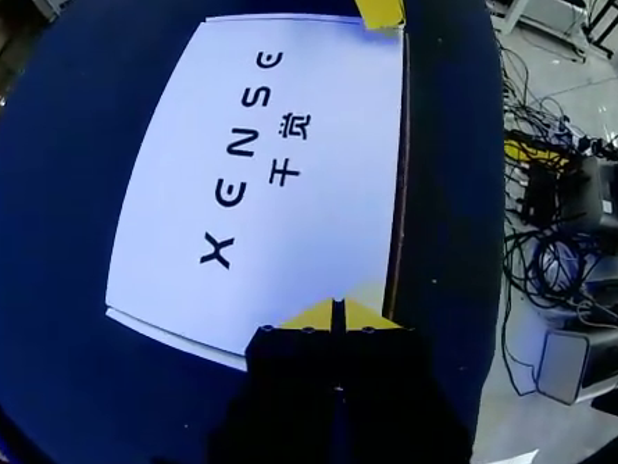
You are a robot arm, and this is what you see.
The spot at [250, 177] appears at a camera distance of 0.135 metres.
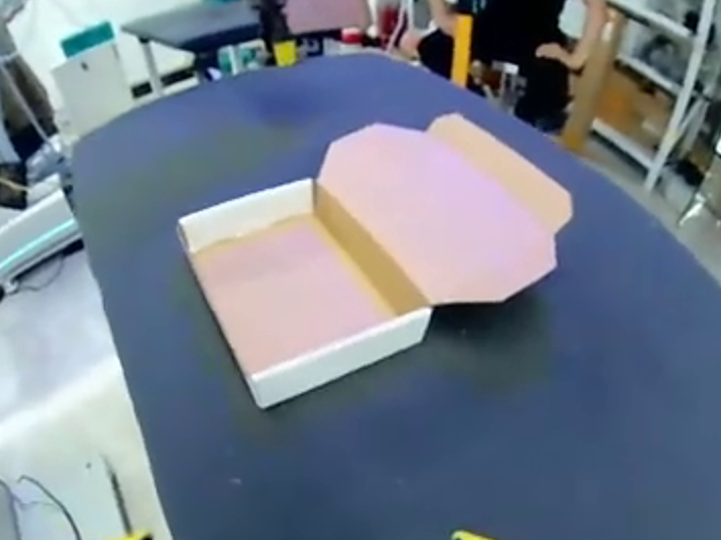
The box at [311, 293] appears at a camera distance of 0.372 metres.
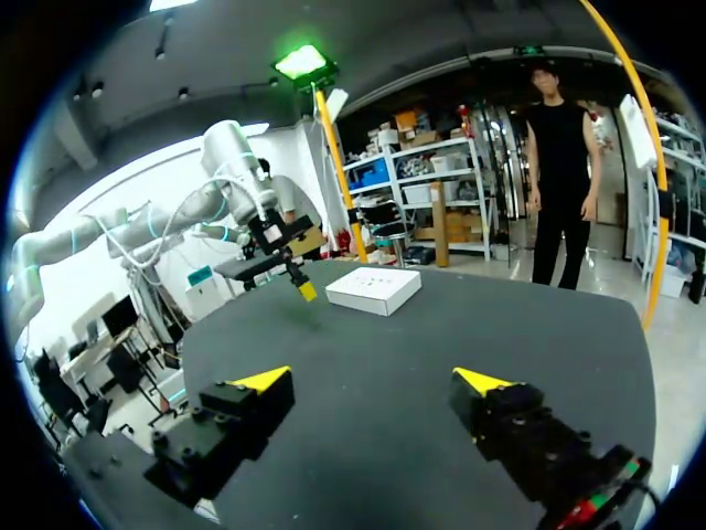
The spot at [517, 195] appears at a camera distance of 3.337 metres.
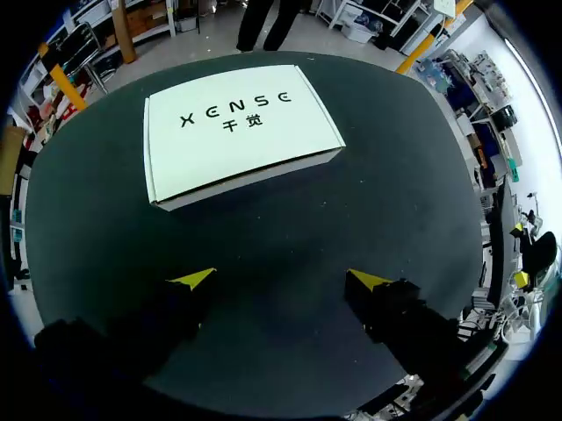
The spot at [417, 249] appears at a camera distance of 0.229 metres.
